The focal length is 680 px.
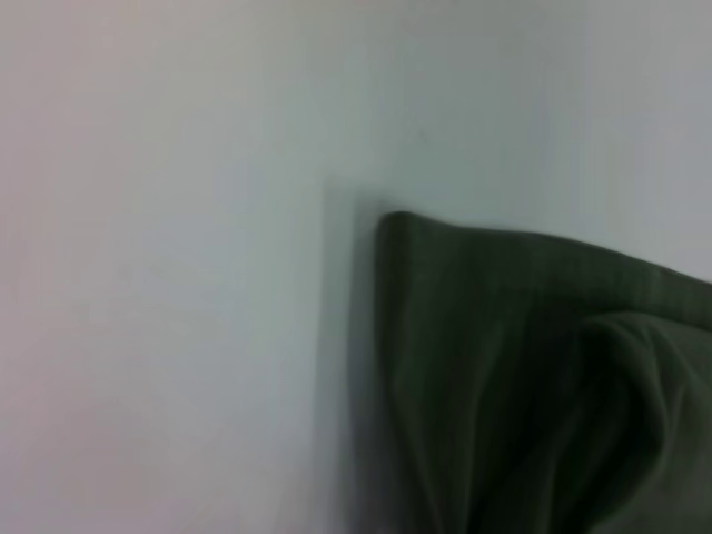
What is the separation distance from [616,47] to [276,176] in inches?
6.56

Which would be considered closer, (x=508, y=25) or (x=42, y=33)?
(x=42, y=33)

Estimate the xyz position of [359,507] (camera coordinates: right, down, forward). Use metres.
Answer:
(0.003, 0.067, 0.192)

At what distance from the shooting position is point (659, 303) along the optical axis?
0.900 feet

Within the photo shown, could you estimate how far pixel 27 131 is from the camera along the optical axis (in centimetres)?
14.6

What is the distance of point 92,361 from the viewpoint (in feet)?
0.50

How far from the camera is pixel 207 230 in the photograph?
16.8cm

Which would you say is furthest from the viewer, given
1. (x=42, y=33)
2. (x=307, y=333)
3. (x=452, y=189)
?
(x=452, y=189)

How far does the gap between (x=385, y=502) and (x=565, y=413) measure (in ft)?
0.22

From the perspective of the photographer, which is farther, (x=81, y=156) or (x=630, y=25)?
(x=630, y=25)

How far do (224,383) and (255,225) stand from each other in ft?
0.14

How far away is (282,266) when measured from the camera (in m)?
0.18

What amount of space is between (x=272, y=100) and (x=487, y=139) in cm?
8.2

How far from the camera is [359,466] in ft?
0.63

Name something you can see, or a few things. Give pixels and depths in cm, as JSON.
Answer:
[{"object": "shirt", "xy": [523, 379], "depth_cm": 22.6}]

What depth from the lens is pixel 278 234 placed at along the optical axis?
18.0 cm

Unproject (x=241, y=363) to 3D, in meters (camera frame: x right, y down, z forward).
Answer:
(-0.027, 0.023, 0.172)

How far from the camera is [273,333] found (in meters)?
0.18
